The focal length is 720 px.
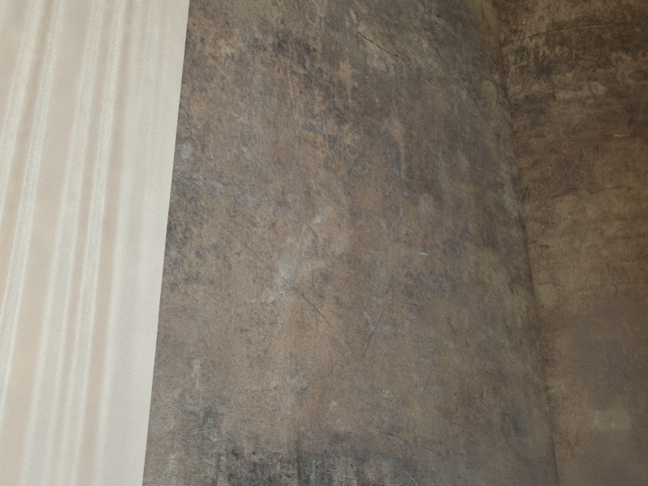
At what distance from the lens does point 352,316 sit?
17.4 ft

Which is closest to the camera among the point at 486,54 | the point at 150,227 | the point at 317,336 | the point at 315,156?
the point at 150,227

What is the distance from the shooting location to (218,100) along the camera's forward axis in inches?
209

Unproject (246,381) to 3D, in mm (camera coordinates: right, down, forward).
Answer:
(-490, 877, 4462)

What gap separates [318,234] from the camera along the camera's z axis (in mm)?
5418

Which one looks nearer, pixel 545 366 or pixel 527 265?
pixel 545 366

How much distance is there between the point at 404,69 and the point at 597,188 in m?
2.25

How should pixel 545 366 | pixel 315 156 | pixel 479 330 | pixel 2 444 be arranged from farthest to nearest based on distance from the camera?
1. pixel 545 366
2. pixel 479 330
3. pixel 315 156
4. pixel 2 444

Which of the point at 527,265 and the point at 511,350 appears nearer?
the point at 511,350

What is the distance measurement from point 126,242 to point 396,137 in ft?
10.4

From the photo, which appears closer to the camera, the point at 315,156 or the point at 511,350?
the point at 315,156

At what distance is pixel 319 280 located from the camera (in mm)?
5239

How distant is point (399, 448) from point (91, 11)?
3577 mm

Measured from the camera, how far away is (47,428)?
3.40 metres

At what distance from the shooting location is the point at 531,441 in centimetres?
609

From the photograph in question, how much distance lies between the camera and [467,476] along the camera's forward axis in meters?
5.42

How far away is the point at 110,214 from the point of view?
13.6 feet

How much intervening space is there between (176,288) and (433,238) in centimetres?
269

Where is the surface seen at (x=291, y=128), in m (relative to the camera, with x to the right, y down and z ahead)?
(-0.26, -0.88, 5.70)

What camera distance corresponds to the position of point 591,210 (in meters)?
7.24

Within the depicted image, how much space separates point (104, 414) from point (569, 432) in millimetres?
4323

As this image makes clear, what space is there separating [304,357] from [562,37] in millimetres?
5367

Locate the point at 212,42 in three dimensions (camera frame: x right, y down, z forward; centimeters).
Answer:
(-83, -149, 552)
